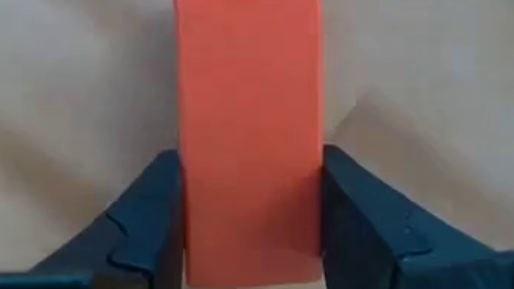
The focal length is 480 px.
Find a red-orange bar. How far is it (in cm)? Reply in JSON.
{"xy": [246, 30], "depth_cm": 9.0}
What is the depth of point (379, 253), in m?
0.069
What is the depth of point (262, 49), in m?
0.091
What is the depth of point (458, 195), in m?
0.108
